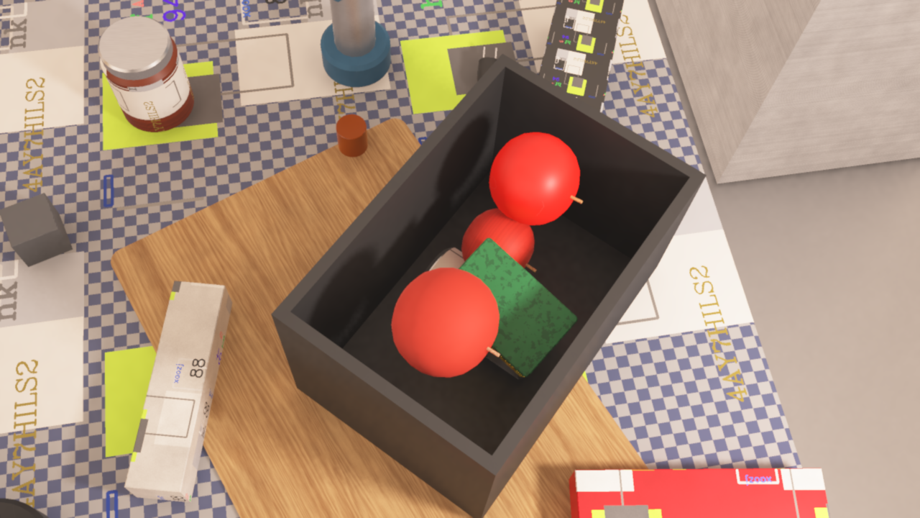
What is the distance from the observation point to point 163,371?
79.8 centimetres

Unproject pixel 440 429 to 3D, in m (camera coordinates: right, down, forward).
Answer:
(-0.013, 0.119, 0.653)

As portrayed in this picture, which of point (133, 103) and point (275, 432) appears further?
point (133, 103)

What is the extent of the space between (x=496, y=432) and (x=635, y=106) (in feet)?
1.276

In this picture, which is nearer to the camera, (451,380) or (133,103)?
(451,380)

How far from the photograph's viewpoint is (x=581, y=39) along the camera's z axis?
0.945 metres

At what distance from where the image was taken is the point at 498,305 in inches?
29.30

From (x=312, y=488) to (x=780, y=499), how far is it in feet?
1.288

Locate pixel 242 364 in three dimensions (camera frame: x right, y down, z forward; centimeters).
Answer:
(-19.6, 9.5, 84.6)

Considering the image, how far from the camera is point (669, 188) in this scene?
0.783 m

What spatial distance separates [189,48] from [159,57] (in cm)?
13.7

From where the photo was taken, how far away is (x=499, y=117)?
0.861 metres

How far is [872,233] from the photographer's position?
1855 millimetres

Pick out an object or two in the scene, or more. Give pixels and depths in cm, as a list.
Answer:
- cylinder [351, 135]: 91.9 cm
- cube [35, 229]: 85.2 cm

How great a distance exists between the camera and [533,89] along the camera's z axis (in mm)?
794

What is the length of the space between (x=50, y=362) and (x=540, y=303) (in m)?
0.446

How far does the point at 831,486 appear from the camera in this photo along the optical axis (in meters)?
1.628

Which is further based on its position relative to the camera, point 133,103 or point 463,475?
point 133,103
